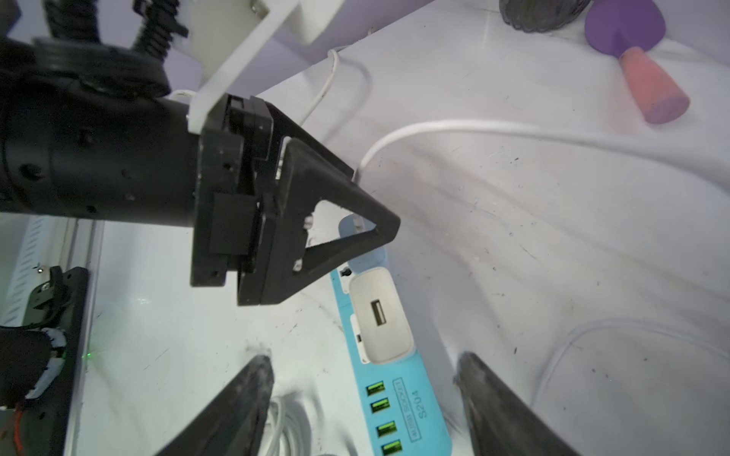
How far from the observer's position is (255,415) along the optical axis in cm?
8.5

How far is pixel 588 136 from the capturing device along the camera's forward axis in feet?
0.824

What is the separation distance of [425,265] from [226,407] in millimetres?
191

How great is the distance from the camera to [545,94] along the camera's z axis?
0.932 feet

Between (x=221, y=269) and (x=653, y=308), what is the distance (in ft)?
0.937

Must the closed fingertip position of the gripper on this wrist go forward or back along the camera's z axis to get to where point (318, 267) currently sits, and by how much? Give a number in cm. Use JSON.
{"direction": "forward", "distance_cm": 3.7}

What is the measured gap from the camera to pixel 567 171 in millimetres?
242

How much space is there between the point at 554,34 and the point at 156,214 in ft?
1.478

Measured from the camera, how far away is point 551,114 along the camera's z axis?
272 mm

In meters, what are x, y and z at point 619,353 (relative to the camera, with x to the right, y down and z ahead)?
(0.182, 0.085, 0.179)

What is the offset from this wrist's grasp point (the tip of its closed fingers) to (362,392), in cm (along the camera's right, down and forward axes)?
(0.1, 5.6, 8.0)

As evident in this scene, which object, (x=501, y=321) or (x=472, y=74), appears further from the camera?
(x=472, y=74)

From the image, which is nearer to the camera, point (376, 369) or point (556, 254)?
point (376, 369)

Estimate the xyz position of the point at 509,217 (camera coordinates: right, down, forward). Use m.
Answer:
(0.138, -0.006, 0.236)

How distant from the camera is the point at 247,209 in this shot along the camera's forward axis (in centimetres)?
10.7

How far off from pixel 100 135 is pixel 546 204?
30.0 cm

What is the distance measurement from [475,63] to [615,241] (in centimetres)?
24.6

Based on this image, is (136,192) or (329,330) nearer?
(136,192)

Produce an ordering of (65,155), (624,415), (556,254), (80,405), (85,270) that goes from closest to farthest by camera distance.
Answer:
(65,155)
(624,415)
(556,254)
(80,405)
(85,270)

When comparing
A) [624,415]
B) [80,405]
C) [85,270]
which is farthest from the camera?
[85,270]

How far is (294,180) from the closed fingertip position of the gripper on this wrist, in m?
0.073

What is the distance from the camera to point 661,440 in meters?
0.158

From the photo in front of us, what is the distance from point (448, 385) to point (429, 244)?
107 mm

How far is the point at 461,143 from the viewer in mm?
281

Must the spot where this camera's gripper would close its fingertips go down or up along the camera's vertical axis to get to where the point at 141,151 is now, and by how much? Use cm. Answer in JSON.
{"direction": "up", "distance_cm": 7.8}

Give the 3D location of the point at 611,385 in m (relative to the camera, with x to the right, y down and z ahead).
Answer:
(0.171, 0.102, 0.173)

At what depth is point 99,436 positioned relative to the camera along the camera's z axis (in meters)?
0.233
